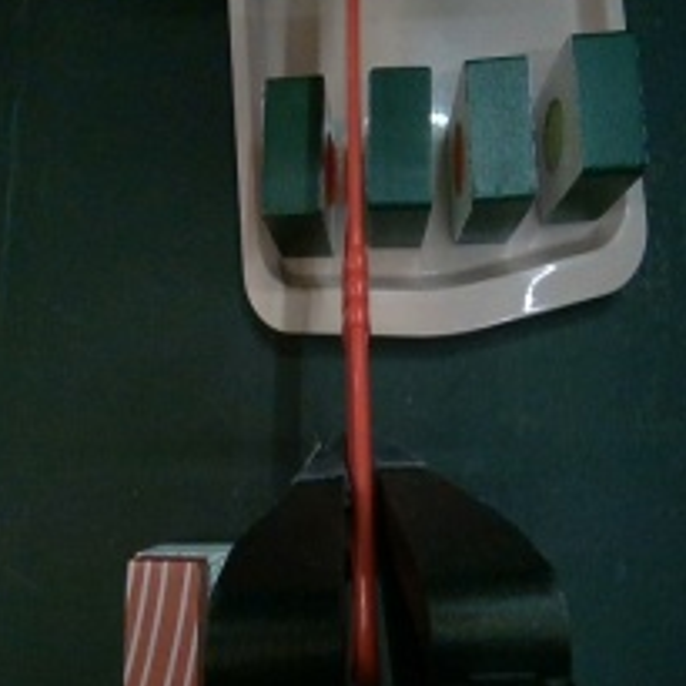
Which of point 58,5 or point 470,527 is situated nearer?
point 470,527

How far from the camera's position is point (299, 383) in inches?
8.33

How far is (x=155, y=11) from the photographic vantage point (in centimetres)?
24.5

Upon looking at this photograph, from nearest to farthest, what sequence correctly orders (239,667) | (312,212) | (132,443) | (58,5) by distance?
(239,667)
(312,212)
(132,443)
(58,5)

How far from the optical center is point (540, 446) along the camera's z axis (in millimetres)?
202

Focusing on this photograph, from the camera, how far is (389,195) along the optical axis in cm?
18.0

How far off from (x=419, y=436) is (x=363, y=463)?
98 mm

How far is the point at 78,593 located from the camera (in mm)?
201

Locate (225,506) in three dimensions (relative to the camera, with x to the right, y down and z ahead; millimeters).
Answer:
(-46, 49, 205)

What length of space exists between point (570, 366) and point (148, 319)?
6.75 inches

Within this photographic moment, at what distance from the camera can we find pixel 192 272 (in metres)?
0.222

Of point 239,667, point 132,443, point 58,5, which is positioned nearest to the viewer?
point 239,667

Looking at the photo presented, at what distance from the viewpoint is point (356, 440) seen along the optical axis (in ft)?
0.370

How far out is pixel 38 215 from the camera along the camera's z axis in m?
0.230

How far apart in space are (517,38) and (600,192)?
73 mm

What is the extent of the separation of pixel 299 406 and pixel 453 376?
62mm

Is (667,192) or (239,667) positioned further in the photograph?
(667,192)

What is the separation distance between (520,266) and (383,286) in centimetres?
5.4

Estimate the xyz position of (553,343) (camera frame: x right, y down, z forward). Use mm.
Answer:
(83, 0, 208)

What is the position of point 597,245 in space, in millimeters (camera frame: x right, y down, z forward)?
(98, -28, 205)

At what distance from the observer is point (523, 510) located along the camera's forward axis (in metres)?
0.198

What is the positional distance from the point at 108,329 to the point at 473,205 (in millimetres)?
151

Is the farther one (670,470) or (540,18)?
(540,18)
